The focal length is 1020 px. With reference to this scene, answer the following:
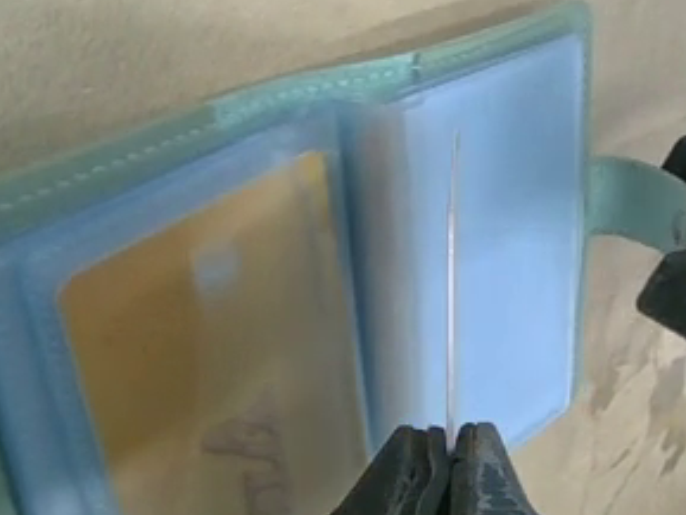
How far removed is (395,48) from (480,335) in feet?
0.206

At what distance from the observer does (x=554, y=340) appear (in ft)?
0.778

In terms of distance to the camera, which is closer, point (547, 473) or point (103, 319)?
point (103, 319)

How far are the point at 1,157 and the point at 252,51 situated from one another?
0.044m

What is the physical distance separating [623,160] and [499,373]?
0.202ft

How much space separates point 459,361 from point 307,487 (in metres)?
0.044

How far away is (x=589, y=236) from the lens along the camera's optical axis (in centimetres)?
26.0

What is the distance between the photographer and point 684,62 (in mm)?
275

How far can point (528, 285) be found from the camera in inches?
8.76

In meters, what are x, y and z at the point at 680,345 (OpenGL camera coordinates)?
(0.110, -0.029, -0.320)

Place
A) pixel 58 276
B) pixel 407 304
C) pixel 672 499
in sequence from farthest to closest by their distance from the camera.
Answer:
1. pixel 672 499
2. pixel 407 304
3. pixel 58 276

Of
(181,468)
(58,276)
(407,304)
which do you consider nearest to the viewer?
(58,276)

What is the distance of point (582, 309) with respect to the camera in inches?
10.54

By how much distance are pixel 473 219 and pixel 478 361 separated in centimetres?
3.3

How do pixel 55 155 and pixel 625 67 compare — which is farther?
pixel 625 67

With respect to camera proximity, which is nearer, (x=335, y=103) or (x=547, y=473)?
(x=335, y=103)

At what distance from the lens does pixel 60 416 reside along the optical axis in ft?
0.466

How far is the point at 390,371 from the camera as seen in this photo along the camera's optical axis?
19.4 centimetres

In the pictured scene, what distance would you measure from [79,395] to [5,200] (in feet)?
0.091

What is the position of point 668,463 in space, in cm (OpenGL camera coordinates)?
(11.3, -7.1, -33.9)

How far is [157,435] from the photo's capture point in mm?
156

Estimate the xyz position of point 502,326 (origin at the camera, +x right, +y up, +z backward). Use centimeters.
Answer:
(3.5, -1.5, -22.0)

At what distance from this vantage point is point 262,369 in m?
0.169
